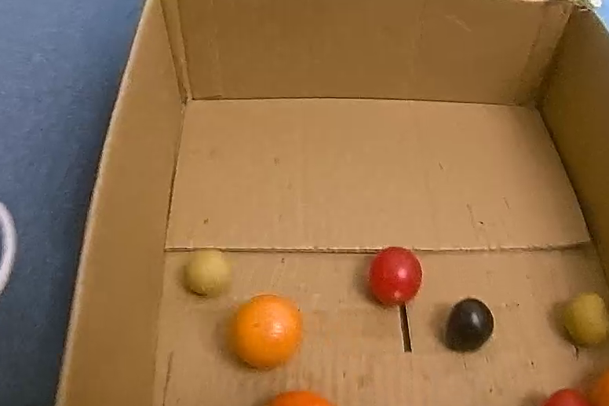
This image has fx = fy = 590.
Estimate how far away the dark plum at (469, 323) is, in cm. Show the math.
Real size ~ 2.8 cm
Edge pixels: (468, 351), (471, 297)
Size in the image = sqrt((471 - 468)**2 + (351 - 297)**2) = 54 px
Depth = focal length * real size / size in the image = 590 * 2.8 / 54 = 30.6 cm
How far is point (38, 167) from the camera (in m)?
0.264
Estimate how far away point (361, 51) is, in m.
0.364
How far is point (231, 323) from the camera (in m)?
0.293
